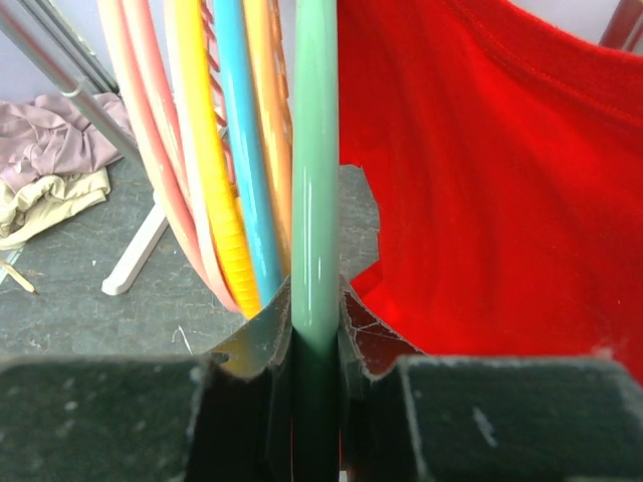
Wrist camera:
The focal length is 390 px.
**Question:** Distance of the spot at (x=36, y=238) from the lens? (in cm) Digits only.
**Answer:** 69.0

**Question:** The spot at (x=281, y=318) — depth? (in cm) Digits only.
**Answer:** 10.0

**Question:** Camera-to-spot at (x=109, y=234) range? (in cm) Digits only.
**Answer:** 67.1

